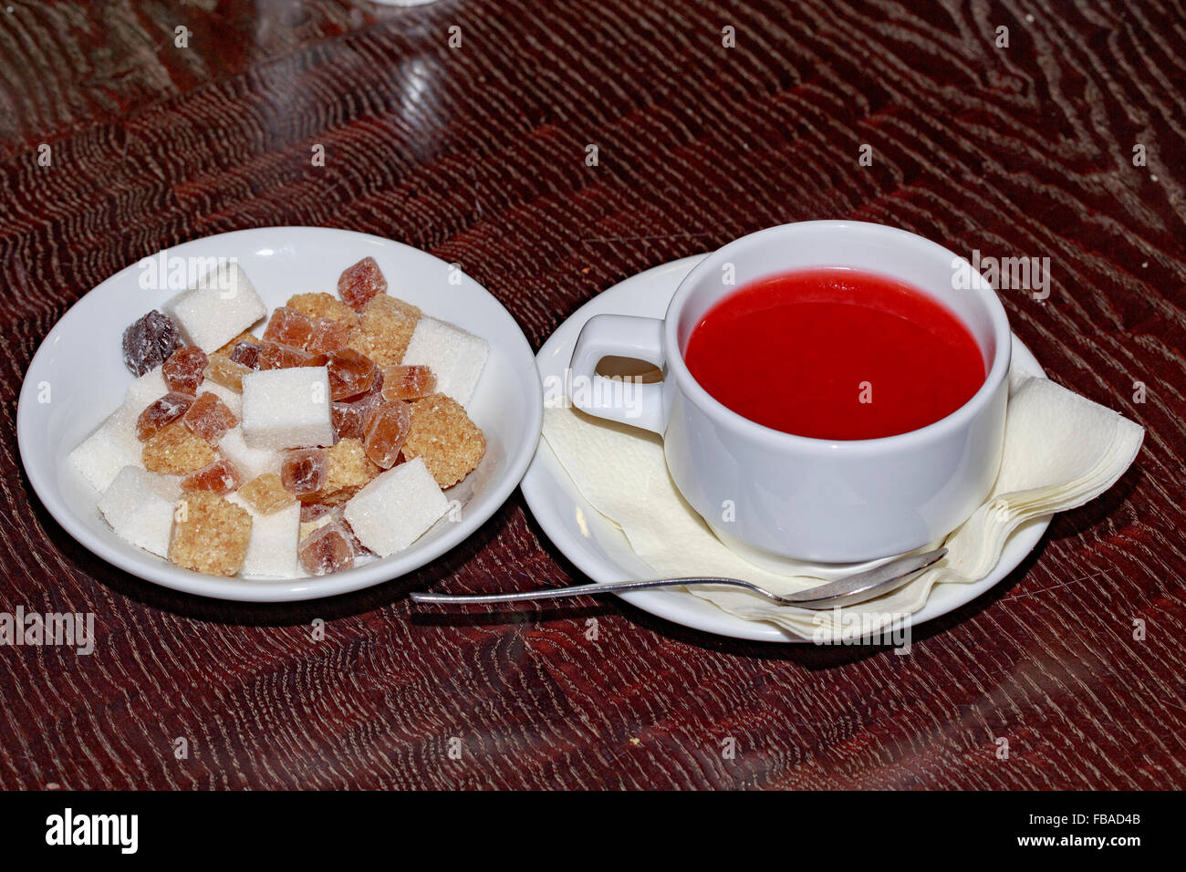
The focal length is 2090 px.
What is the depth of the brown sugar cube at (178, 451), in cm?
59.6
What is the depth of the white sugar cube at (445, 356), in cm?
61.7
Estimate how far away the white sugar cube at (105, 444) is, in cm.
59.2
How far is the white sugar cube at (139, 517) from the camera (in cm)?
57.2
